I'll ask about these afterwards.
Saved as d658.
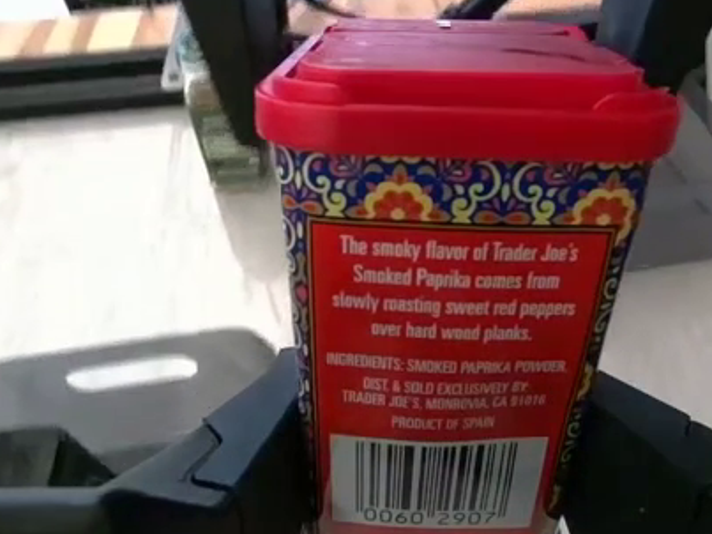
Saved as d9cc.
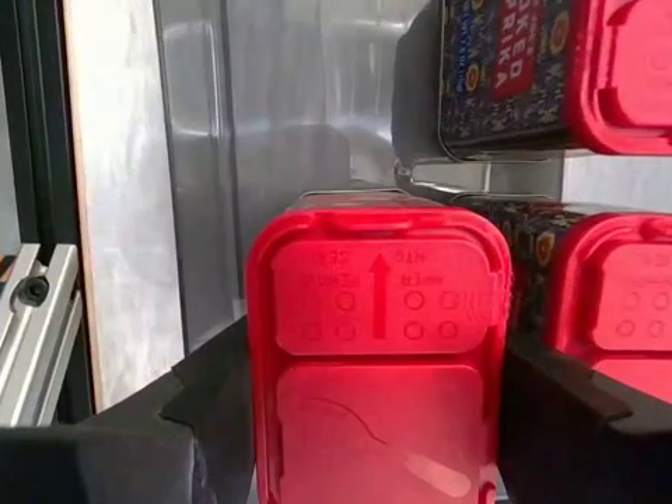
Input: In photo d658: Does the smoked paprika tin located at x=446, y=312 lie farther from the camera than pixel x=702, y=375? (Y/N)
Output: N
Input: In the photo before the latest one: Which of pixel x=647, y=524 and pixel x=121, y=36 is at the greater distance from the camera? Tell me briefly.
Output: It would be pixel x=121, y=36.
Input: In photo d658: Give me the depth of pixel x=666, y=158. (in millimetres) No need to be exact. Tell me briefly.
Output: It's roughly 424mm from the lens.
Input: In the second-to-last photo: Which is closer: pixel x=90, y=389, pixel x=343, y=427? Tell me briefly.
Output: Pixel x=343, y=427 sits closer.
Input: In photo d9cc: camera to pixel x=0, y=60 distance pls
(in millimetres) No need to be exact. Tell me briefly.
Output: That's 149mm.
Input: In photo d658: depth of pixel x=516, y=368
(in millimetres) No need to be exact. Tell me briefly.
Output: Approximately 69mm.
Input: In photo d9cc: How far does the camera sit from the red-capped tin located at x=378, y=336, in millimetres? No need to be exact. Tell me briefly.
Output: Close to 78mm.
